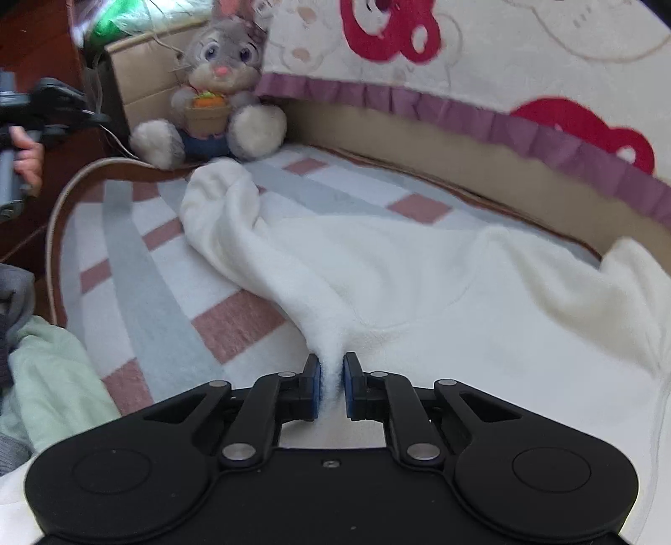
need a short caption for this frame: Black gripper pinching white fabric on a checkered cover, with a plush rabbit behind.
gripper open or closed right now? It's nearly closed, with the white fabric pinched between the jaws.
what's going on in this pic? A black two-jaw gripper is pinching a piece of white fabric spread over a checkered surface, with a plush rabbit in the back and part of another gripper held by a hand at the left.
Depth-wise, the plush rabbit @ (218, 84) or the spot @ (420, 138): which comes first? Tell me briefly. The spot @ (420, 138), by the look of it.
Depth estimate for point (323, 88), please. Tell me briefly. I'd estimate 476 millimetres.
